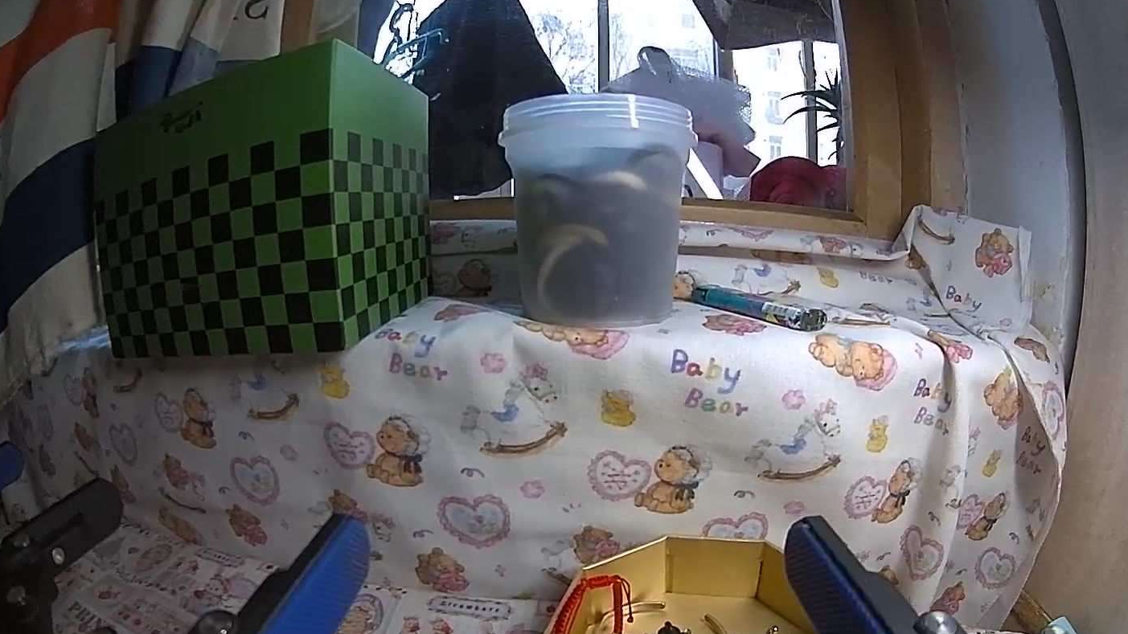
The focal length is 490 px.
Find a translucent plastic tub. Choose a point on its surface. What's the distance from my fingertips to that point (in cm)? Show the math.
Where the fingertips would meet: at (582, 511), depth ≈ 12.9 cm
Translucent plastic tub: at (597, 165), depth ≈ 19.8 cm
Forward = object depth - fingertip depth = 19.8 - 12.9 = 6.9 cm
Right of the fingertips ≈ 0.7 cm
Down from the fingertips ≈ -12.6 cm
Straight-line distance = √(forward² + right² + down²) = √(6.9² + 0.7² + (-12.6)²) = 14.4 cm
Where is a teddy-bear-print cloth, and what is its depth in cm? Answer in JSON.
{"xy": [499, 448], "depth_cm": 22.3}
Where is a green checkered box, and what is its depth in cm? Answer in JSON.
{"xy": [262, 202], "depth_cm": 16.4}
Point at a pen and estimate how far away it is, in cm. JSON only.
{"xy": [798, 317], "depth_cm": 21.6}
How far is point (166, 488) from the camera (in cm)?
23.5
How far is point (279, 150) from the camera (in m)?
0.157
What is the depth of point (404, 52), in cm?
65.1
